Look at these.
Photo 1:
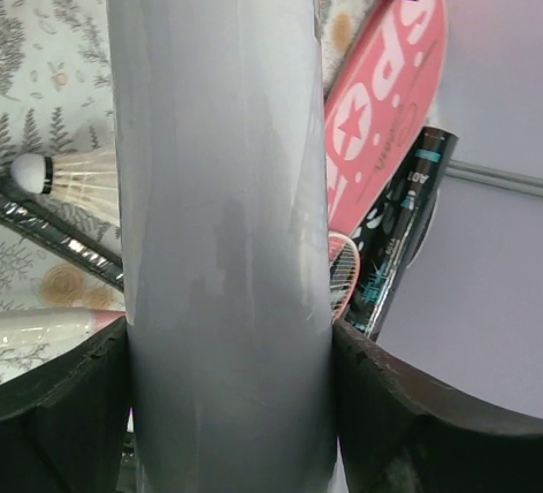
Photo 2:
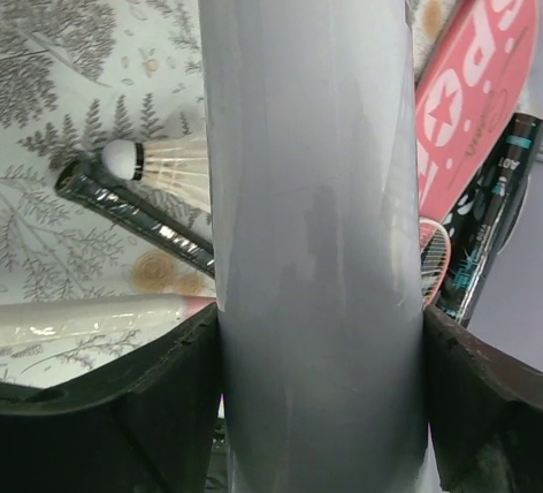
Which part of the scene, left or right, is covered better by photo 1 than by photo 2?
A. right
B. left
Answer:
A
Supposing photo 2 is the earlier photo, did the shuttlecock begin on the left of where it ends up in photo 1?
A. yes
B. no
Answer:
B
